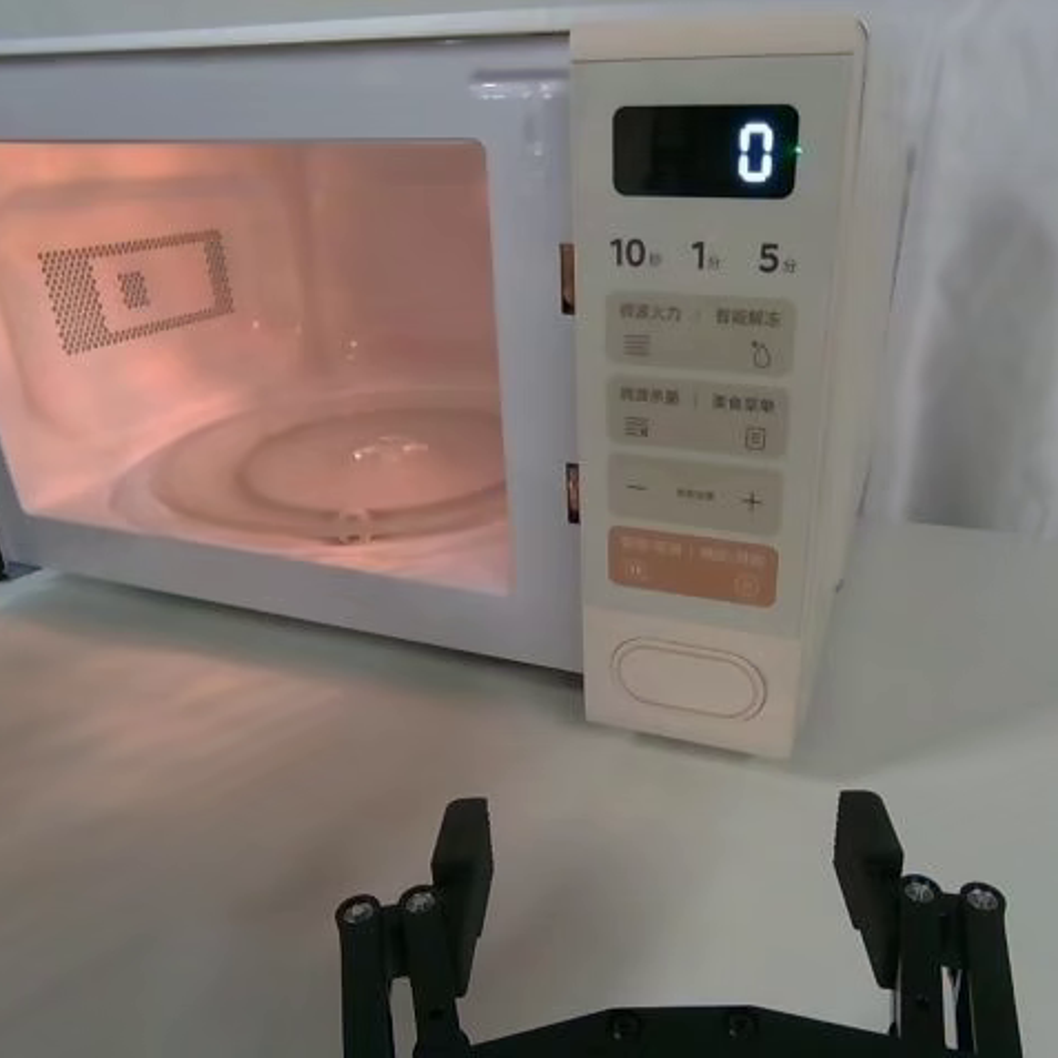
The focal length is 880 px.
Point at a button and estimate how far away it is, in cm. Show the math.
Position in the image: (690, 679)
Edges: (613, 665), (766, 693)
Apparent size = √((766 − 613)² + (693 − 665)²) = 156 px
True size ≈ 5.6 cm
Distance = focal length × true size / apparent size = 880 × 5.6 / 156 = 31.6 cm
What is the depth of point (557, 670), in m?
0.39
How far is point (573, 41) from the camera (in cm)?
24.2
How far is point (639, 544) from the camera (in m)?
0.30
